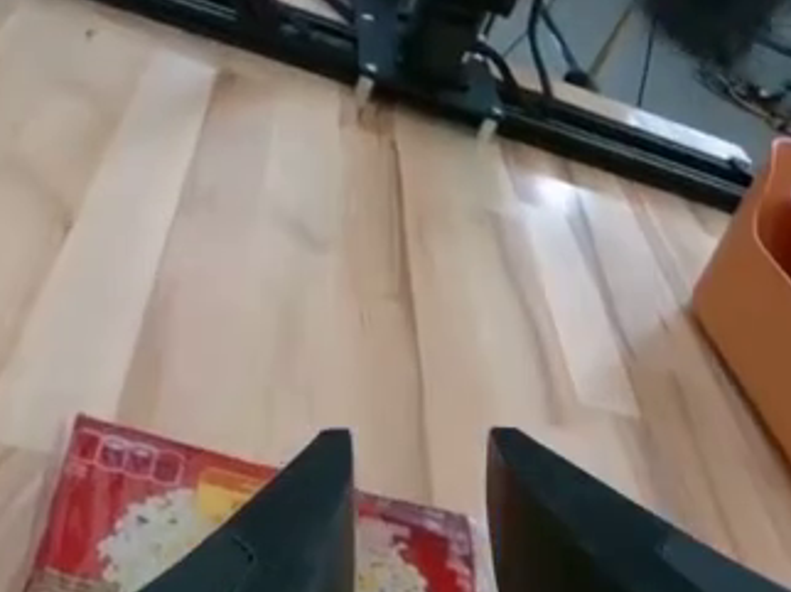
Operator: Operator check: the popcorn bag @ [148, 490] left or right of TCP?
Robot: The answer is left.
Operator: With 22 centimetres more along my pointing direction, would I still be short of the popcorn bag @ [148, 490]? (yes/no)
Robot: No.
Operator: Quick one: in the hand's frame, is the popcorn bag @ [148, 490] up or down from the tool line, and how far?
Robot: It's 10.7 centimetres down in the gripper's frame.
